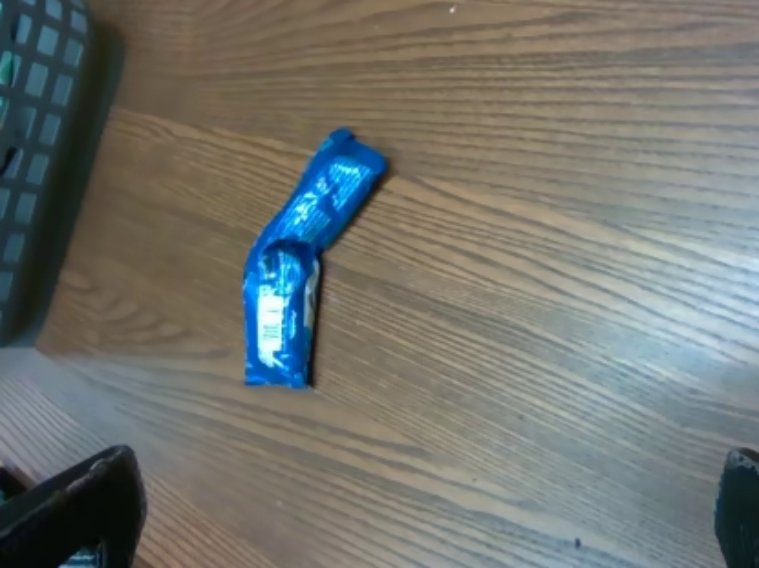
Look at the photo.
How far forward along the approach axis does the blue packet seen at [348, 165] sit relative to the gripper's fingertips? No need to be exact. About 31 centimeters.
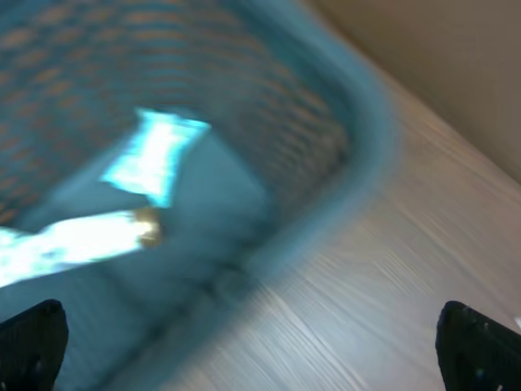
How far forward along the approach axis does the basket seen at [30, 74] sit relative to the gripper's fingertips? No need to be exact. About 25 centimeters.
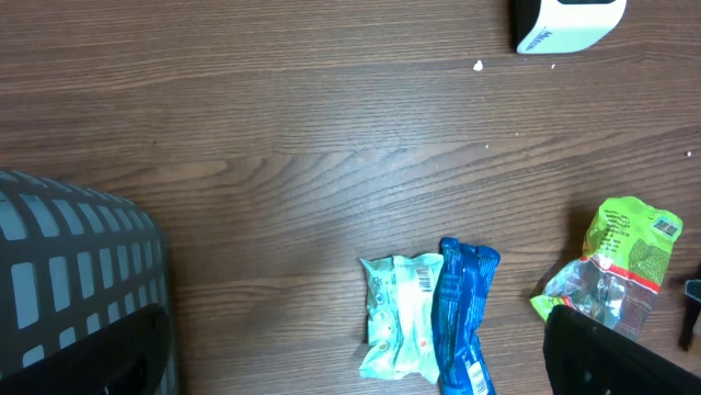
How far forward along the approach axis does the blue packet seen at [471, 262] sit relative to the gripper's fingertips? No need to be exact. About 23 centimeters.
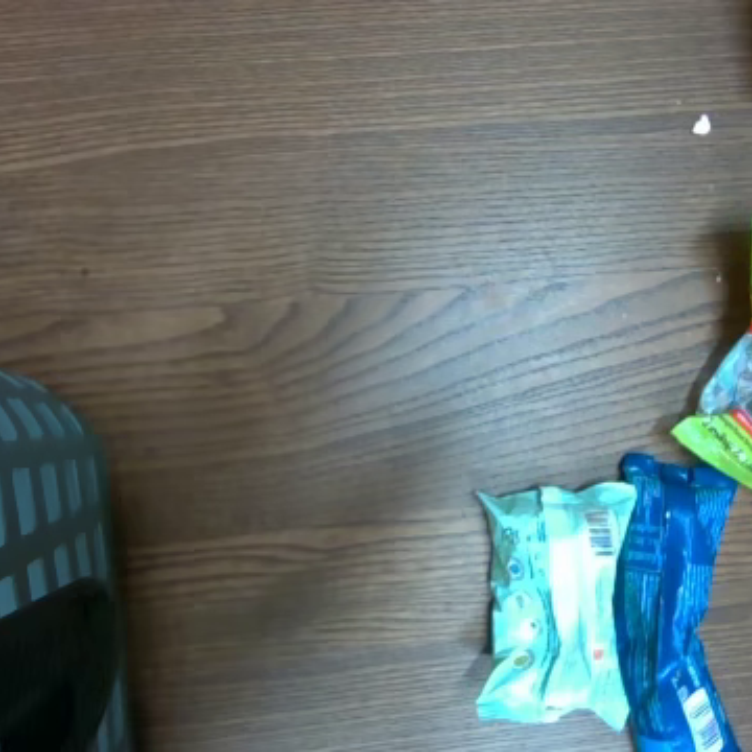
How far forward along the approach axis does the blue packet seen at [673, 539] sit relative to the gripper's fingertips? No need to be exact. About 21 centimeters.
